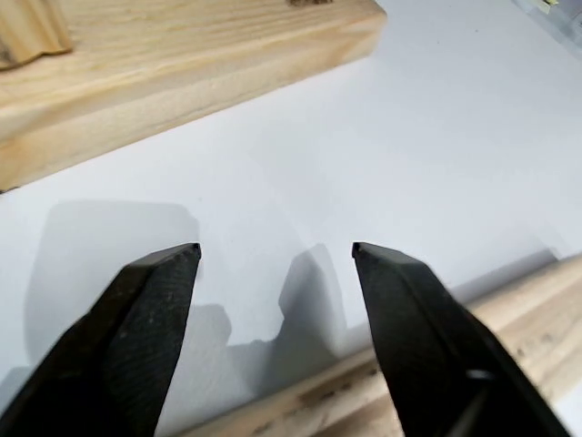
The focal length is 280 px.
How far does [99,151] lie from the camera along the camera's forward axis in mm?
128

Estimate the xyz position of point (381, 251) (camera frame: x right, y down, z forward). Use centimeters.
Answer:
(3.0, 0.6, 8.8)

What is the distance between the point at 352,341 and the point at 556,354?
3.28 inches

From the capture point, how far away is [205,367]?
9.8 cm

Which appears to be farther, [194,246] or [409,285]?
[194,246]

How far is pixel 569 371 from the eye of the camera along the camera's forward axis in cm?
10.9

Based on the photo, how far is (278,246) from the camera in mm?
124

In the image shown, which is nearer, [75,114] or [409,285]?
[409,285]

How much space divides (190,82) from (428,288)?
133mm

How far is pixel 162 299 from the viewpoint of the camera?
74 mm

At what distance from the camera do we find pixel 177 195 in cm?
12.6

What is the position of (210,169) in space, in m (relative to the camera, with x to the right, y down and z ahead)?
(-0.038, -0.031, 0.135)

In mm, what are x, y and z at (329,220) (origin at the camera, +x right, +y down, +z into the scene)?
(21, -7, 134)

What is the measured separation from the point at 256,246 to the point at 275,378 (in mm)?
53

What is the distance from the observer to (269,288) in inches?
4.53

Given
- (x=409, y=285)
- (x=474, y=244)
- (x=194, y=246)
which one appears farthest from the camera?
(x=474, y=244)

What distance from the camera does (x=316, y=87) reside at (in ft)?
0.57

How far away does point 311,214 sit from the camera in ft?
0.44

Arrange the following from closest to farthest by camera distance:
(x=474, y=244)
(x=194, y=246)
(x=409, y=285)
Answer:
(x=409, y=285), (x=194, y=246), (x=474, y=244)

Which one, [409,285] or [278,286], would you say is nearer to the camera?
[409,285]

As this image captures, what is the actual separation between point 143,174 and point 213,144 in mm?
37

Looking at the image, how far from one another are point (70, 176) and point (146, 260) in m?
0.08

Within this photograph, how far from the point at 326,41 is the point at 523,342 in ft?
0.60
